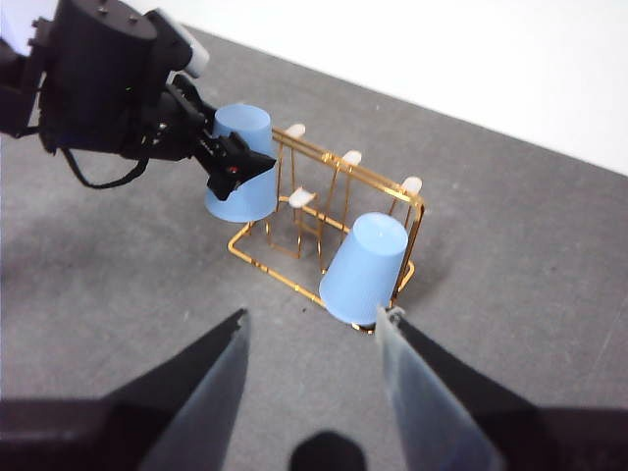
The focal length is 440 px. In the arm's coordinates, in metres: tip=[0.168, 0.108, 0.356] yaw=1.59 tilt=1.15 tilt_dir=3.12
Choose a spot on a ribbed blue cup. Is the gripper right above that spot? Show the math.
Ribbed blue cup: at (358, 282)
Going straight down, the gripper lands: below the picture
Offset right in the picture ≈ 0.060 m
Offset up in the picture ≈ 0.201 m
Picture right, in the arm's axes = (cos(yaw), sin(yaw)) = (cos(1.59), sin(1.59)) = (-0.019, 1.000)
Picture up, in the arm's axes = (-sin(yaw), cos(yaw)) = (-1.000, -0.019)
Move = offset right × picture right + offset up × picture up = 0.060 × (-0.019, 1.000) + 0.201 × (-1.000, -0.019) = (-0.202, 0.056) m
Target = tip + move = (0.168, 0.108) + (-0.202, 0.056) = (-0.034, 0.164) m
Length of the move = √((-0.202)² + 0.056²) = 0.210 m
Lined up (within 0.02 m)? 0.210 ≥ 0.02, so no
